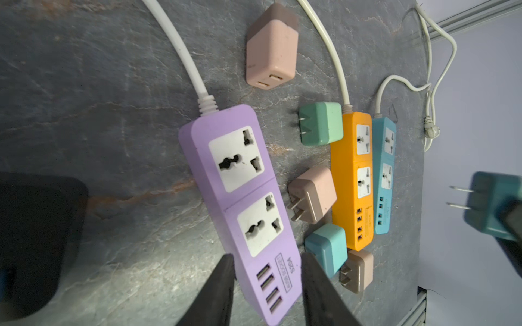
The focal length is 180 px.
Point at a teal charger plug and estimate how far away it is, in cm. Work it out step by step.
Pixel: (325, 242)
Edge pixels: (316, 230), (344, 262)
Size in pixels = sqrt((344 - 316)^2 + (262 - 230)^2) = 43 px
Physical size ≈ 4.8 cm
Distance = focal length * physical size / size in pixels = 180 * 4.8 / 43 = 20.1 cm
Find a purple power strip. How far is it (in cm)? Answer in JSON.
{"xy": [272, 269], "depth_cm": 14.3}
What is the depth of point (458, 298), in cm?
48.4
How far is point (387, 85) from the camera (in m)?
0.347
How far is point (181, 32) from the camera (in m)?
0.131
